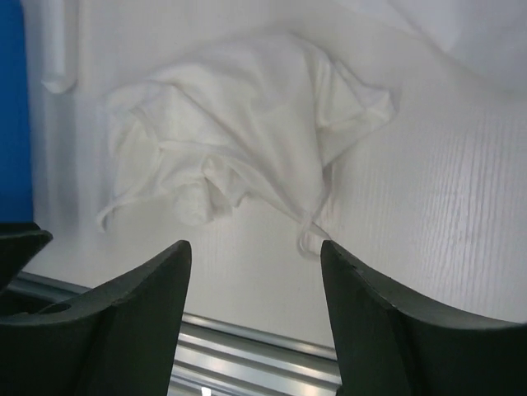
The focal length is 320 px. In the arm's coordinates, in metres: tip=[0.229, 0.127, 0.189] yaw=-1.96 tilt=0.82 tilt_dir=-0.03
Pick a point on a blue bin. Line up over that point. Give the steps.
Blue bin: at (15, 150)
Going straight down, the gripper lands at: (321, 203)
Offset right in the image ~ -0.410 m
Offset up in the image ~ 0.053 m
Image right, in the arm's axes = (cos(yaw), sin(yaw)) = (cos(-1.96), sin(-1.96)) = (-0.379, -0.925)
Image up, in the arm's axes = (-sin(yaw), cos(yaw)) = (0.925, -0.379)
Move = offset right * image right + offset up * image up = -0.410 * (-0.379, -0.925) + 0.053 * (0.925, -0.379) = (0.204, 0.359) m
Goal = tip + move = (0.229, 0.127) + (0.204, 0.359) = (0.433, 0.486) m
Distance to move = sqrt(0.204**2 + 0.359**2) = 0.413 m
Lined up before the move (within 0.02 m)? 0.413 >= 0.02, so no
